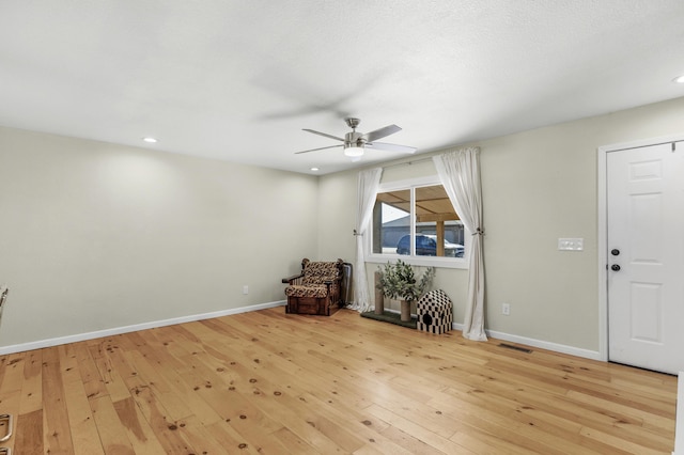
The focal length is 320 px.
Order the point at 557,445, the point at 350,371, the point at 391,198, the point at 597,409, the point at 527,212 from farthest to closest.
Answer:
the point at 391,198 → the point at 527,212 → the point at 350,371 → the point at 597,409 → the point at 557,445

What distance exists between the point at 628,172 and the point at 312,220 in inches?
186

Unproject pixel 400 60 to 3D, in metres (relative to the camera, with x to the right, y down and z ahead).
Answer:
(0.41, -1.17, 2.20)

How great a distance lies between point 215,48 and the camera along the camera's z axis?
207cm

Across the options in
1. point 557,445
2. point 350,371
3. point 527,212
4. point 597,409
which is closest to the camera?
point 557,445

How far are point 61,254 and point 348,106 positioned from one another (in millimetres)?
3851

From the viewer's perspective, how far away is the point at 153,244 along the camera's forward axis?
4.48m

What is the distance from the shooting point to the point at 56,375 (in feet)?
9.59

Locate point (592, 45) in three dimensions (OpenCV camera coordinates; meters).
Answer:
(1.60, -1.17, 2.02)

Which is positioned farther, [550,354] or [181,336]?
[181,336]

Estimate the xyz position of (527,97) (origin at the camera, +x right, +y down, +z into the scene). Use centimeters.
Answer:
(164, -115, 279)

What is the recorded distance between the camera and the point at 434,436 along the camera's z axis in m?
2.01

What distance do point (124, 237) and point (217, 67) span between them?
10.1ft

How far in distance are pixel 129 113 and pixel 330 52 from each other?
2.32m

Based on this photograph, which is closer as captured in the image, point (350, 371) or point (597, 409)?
point (597, 409)

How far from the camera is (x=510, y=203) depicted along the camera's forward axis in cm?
383

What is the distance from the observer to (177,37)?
1.95m

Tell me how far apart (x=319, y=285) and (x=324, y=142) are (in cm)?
246

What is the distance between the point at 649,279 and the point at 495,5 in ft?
9.70

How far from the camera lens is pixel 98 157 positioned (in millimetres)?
4066

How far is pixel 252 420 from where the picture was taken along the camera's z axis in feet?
7.22

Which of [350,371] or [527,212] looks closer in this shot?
[350,371]

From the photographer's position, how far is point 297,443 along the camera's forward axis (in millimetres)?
1946
